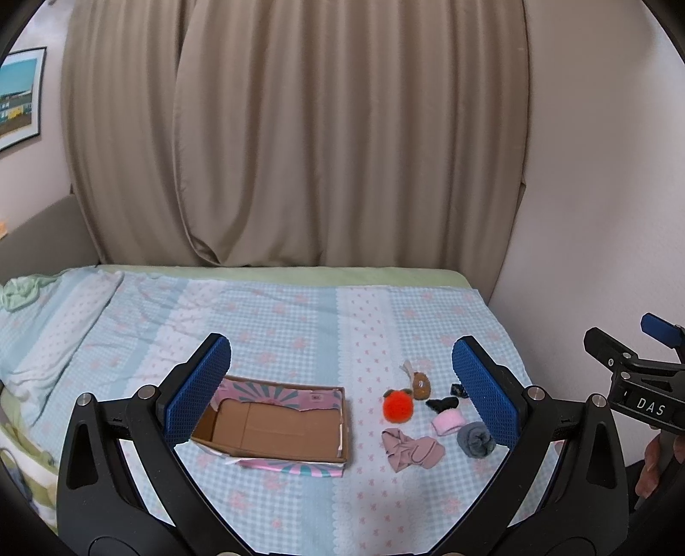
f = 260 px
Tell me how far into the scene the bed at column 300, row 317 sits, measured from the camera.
About 88.5 cm.
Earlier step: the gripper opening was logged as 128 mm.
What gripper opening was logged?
The logged gripper opening was 128 mm.
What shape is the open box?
The open box is rectangular.
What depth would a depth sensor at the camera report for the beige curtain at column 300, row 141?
About 78.0 cm.
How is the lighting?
Soft and fairly even indoors.
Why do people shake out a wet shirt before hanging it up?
Shaking it out helps remove wrinkles so it dries smoother.
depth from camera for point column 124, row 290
About 96.0 cm.
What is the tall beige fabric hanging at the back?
It is a curtain.
